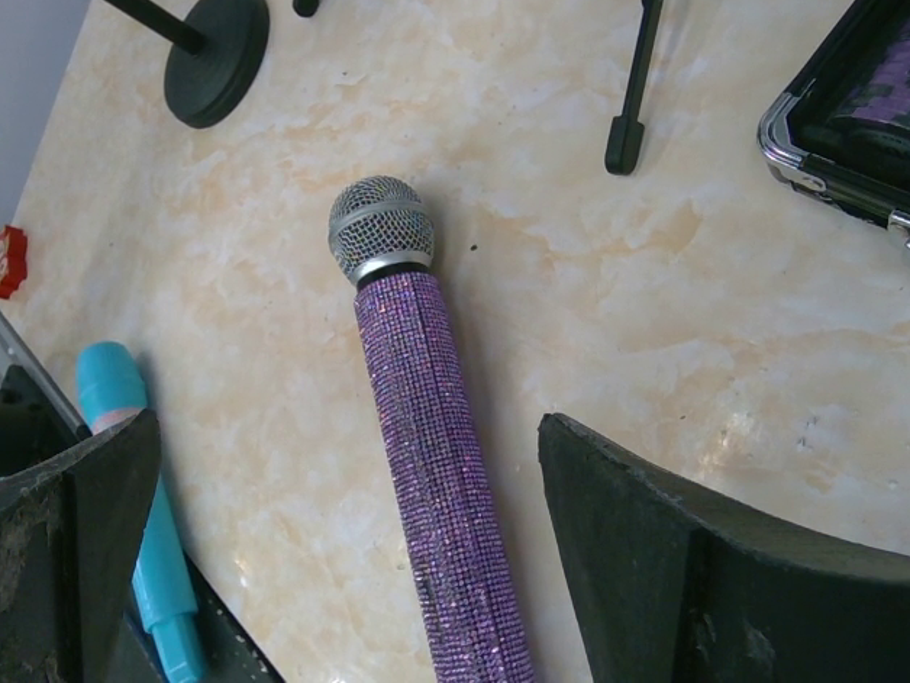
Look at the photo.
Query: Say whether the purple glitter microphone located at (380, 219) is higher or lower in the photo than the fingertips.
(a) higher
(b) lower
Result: a
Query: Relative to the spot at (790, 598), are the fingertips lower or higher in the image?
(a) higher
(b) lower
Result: a
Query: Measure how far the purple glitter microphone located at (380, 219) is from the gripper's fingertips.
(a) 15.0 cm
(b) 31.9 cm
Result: a
